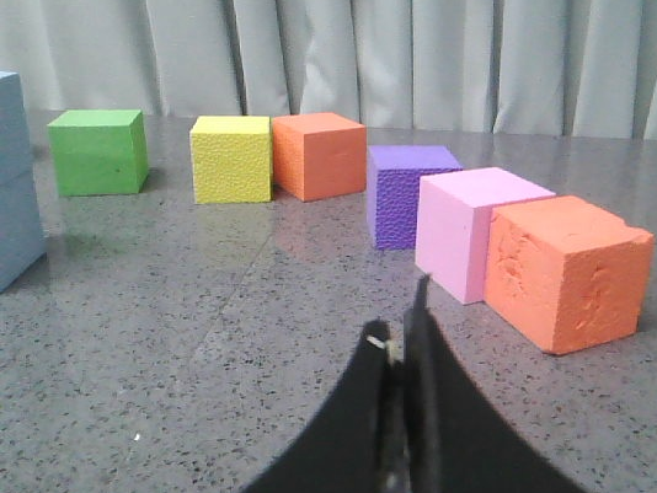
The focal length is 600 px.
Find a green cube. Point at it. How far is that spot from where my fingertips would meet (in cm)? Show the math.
Where the fingertips would meet: at (405, 364), depth ~ 11.7 cm
Green cube: at (100, 150), depth ~ 49.7 cm
Ahead = object depth - fingertip depth = 49.7 - 11.7 = 38.0 cm
Right of the fingertips ~ -23.9 cm
Down from the fingertips ~ -7.1 cm
Total distance = sqrt(ahead**2 + right**2 + down**2) = sqrt(38.0**2 + (-23.9)**2 + (-7.1)**2) = 45.4 cm
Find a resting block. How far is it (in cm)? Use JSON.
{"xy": [321, 145], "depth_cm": 50.3}
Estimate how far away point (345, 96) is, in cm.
77.2
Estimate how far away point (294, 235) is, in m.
0.445
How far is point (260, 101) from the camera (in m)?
0.780
